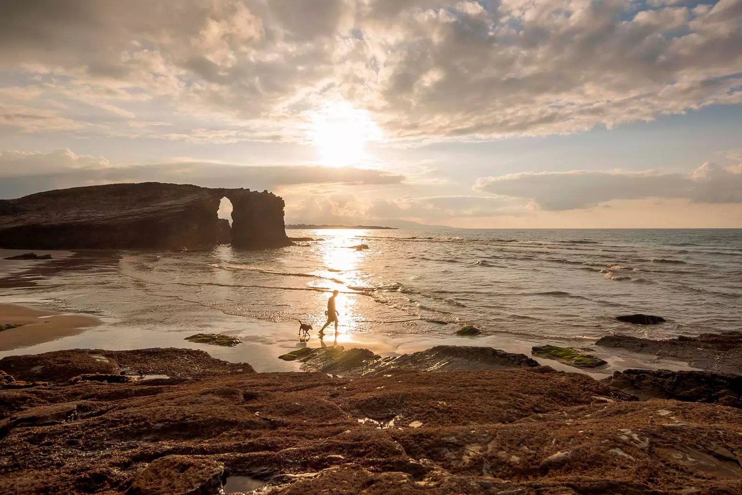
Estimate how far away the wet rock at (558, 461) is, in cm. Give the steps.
Endpoints: (540, 468), (576, 451)
Actual size ≈ 39.4 cm
Size in the image = √((576 − 540)² + (468 − 451)²) = 40 px
Focal length ≈ 400 px
Depth = focal length × actual size ÷ size in the image = 400 × 39.4 ÷ 40 = 394.0 cm
